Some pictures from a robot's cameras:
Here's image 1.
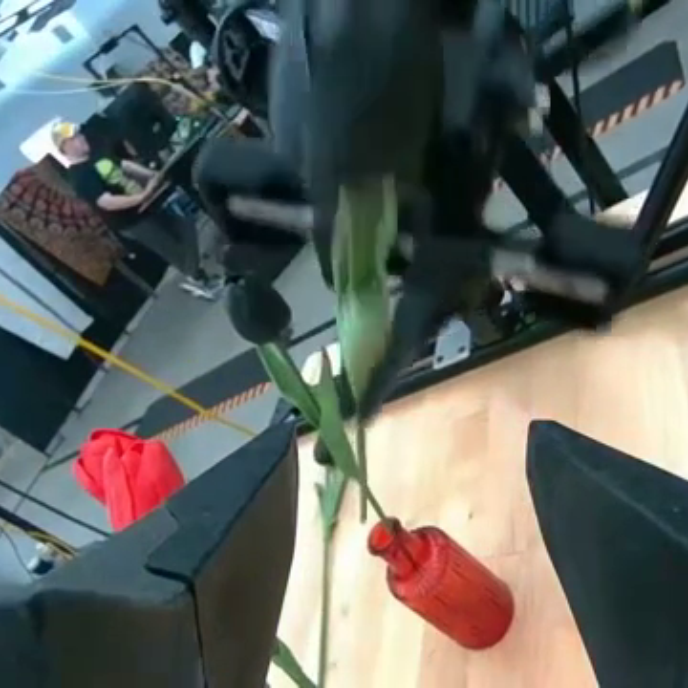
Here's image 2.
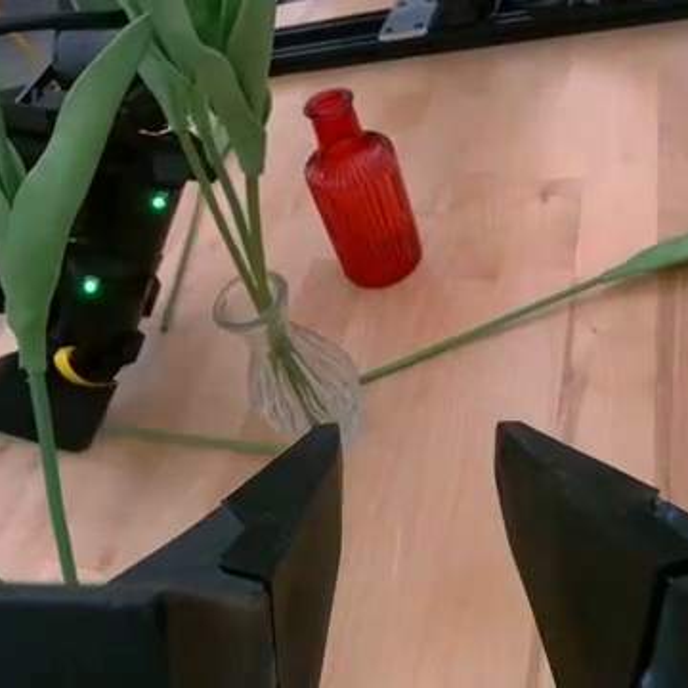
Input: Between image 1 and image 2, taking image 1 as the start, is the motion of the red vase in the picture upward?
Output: yes
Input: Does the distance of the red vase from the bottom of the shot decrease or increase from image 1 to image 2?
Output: increase
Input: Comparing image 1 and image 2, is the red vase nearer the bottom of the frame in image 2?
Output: no
